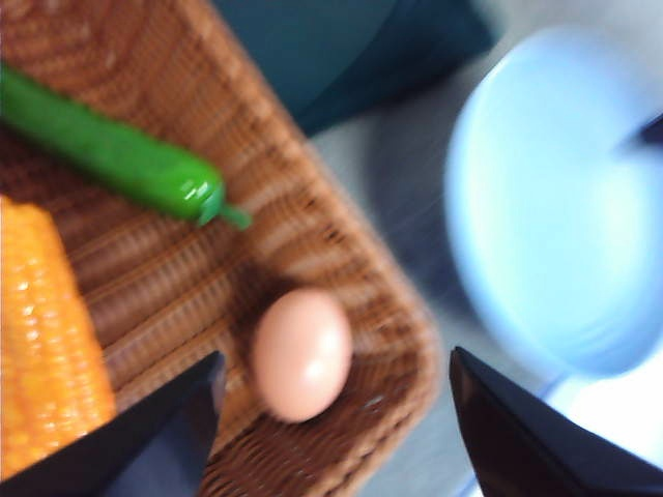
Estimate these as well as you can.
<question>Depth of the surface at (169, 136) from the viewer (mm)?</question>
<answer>Depth: 246 millimeters.</answer>
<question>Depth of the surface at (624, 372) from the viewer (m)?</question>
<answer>Its depth is about 0.293 meters.</answer>
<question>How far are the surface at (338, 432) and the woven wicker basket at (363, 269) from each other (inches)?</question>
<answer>roughly 2.9 inches</answer>
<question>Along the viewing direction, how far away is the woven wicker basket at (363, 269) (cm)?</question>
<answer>It's 21.9 centimeters away.</answer>
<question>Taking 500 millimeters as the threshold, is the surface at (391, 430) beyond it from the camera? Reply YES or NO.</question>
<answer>NO</answer>
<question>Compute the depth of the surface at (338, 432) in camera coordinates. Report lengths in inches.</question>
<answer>It's roughly 8.2 inches from the lens.</answer>
